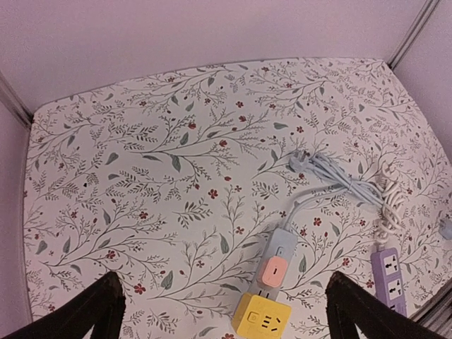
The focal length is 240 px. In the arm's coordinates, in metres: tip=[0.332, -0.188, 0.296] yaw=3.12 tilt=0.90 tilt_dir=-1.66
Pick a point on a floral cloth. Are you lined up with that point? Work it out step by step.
Floral cloth: pixel (160, 183)
Spot straight below the gripper: (207, 281)
Gap right in the picture ~ -0.090 m
Gap up in the picture ~ 0.166 m
Picture right, in the arm's axes = (cos(yaw), sin(yaw)) = (cos(3.12), sin(3.12)) = (-1.000, 0.022)
Picture up, in the arm's axes = (-sin(yaw), cos(yaw)) = (-0.022, -1.000)
Move = gap right * picture right + gap up * picture up = -0.090 * (-1.000, 0.022) + 0.166 * (-0.022, -1.000) = (0.086, -0.168) m
Goal = tip + move = (0.332, -0.188) + (0.086, -0.168) = (0.418, -0.356) m
Length of the move = sqrt(0.086**2 + (-0.168)**2) = 0.189 m
Lined up (within 0.02 m)? 0.189 >= 0.02, so no
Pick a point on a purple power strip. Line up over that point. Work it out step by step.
Purple power strip: pixel (386, 271)
Spot straight below the gripper: (207, 281)
Gap right in the picture ~ 0.323 m
Gap up in the picture ~ -0.012 m (measured in the arm's xy plane; from this camera angle, the point appears above the landing spot)
Picture right, in the arm's axes = (cos(yaw), sin(yaw)) = (cos(3.12), sin(3.12)) = (-1.000, 0.022)
Picture up, in the arm's axes = (-sin(yaw), cos(yaw)) = (-0.022, -1.000)
Move = gap right * picture right + gap up * picture up = 0.323 * (-1.000, 0.022) + (-0.012) * (-0.022, -1.000) = (-0.323, 0.019) m
Goal = tip + move = (0.332, -0.188) + (-0.323, 0.019) = (0.009, -0.169) m
Length of the move = sqrt((-0.323)**2 + 0.019**2) = 0.324 m
Already lined up (within 0.02 m)? 0.324 >= 0.02, so no
